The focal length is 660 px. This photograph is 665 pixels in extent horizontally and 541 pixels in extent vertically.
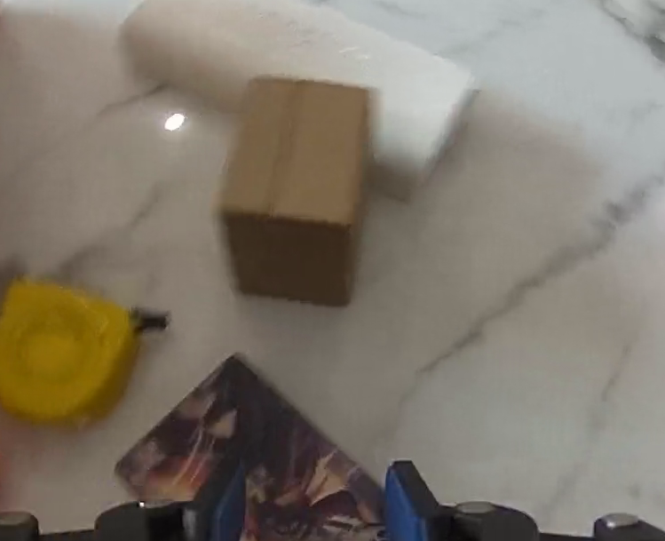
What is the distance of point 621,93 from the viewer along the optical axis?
31.1 cm

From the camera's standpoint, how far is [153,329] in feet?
0.780

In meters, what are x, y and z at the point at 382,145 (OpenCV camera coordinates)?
(0.019, -0.049, 0.257)

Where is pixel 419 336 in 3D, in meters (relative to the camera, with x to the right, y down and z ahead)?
(0.032, 0.024, 0.246)

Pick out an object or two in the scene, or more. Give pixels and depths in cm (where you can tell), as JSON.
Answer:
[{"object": "picture-printed box", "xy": [281, 502]}, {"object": "counter", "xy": [551, 75], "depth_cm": 31.3}, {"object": "brown carton", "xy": [296, 191], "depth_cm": 20.5}]

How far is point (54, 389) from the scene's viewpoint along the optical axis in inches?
8.28

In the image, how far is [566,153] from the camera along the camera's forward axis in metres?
0.290

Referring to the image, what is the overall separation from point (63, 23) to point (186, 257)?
0.171m

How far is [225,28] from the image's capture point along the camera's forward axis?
11.00 inches

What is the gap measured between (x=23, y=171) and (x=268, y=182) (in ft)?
0.463

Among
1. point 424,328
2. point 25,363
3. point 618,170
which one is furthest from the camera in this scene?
point 618,170

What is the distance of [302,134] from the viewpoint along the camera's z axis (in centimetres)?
21.5

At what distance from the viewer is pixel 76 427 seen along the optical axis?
22.5 cm

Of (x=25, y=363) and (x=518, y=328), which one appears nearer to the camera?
(x=25, y=363)

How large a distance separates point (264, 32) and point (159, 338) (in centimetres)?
13.8

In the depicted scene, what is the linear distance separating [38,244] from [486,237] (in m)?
0.185

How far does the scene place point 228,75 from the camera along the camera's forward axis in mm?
277

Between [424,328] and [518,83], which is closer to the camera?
[424,328]
